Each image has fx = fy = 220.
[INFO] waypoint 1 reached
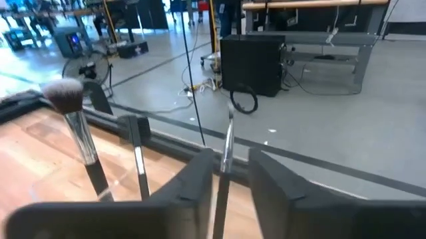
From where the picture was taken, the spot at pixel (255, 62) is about 2.05 m away.
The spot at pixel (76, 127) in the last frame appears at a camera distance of 0.17 m.
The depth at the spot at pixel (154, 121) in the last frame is 1.96 m.
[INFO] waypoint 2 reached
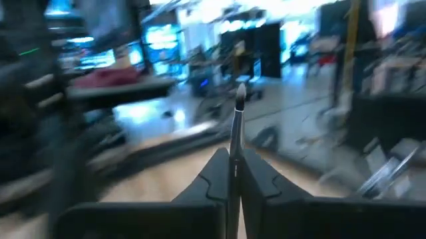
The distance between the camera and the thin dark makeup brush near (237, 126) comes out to 0.10 m.
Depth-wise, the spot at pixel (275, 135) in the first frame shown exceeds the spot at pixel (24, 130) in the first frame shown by 1.24 m.
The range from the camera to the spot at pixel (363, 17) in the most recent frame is 2.10 m.
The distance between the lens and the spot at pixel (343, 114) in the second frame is 2.36 m.
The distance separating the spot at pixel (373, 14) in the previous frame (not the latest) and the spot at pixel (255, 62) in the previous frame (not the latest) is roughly 1.01 m.
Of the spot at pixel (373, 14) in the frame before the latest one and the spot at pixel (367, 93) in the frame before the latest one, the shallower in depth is the spot at pixel (373, 14) in the frame before the latest one.
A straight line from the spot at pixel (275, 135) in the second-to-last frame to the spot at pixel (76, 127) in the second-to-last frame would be 1.58 m long.
